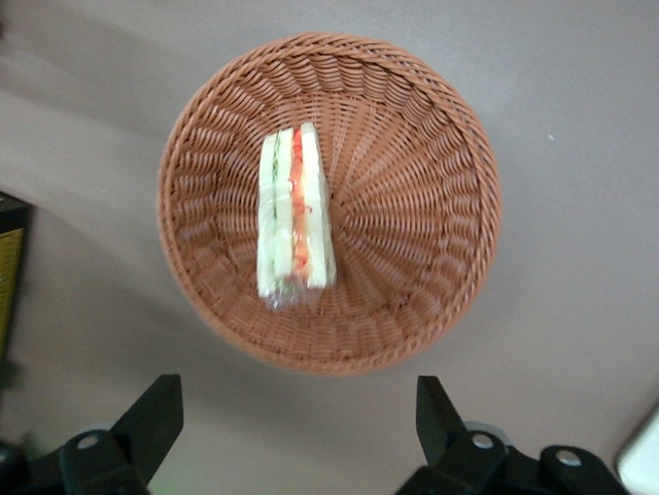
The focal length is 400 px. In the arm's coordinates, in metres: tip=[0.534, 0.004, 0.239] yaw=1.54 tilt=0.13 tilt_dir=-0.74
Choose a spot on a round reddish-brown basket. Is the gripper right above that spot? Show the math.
Round reddish-brown basket: at (410, 167)
Spot straight below the gripper: (331, 273)
Gap right in the image ≈ 0.066 m
Gap up in the image ≈ 0.073 m
Image right, in the arm's axes = (cos(yaw), sin(yaw)) = (cos(1.54), sin(1.54)) = (0.031, 1.000)
Image up, in the arm's axes = (-sin(yaw), cos(yaw)) = (-1.000, 0.031)
Move = gap right * image right + gap up * image up = 0.066 * (0.031, 1.000) + 0.073 * (-1.000, 0.031) = (-0.071, 0.068) m
Goal = tip + move = (0.534, 0.004) + (-0.071, 0.068) = (0.463, 0.072) m
Length of the move = sqrt((-0.071)^2 + 0.068^2) = 0.098 m
Lined up (within 0.02 m)? 0.098 >= 0.02, so no
